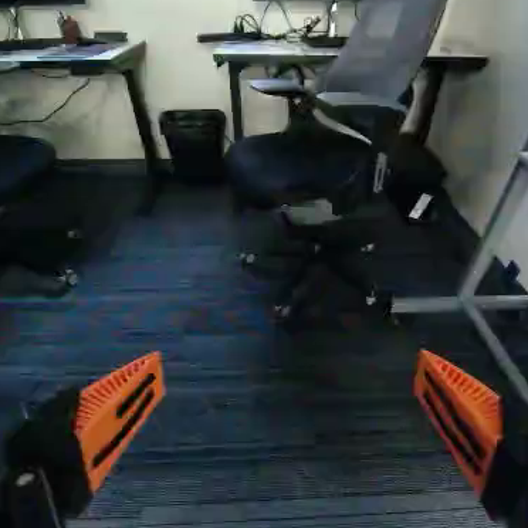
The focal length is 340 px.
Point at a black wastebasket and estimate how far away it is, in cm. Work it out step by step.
Position in the image: (195, 132)
Opposite edges: (192, 110), (192, 183)
Apparent span = 183 - 110 = 73 px
Physical span: about 41.4 cm
Depth = focal length * physical span / apparent span = 340 * 41.4 / 73 = 192.8 cm
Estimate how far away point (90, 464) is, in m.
0.123
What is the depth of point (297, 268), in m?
1.522
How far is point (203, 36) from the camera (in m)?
1.723
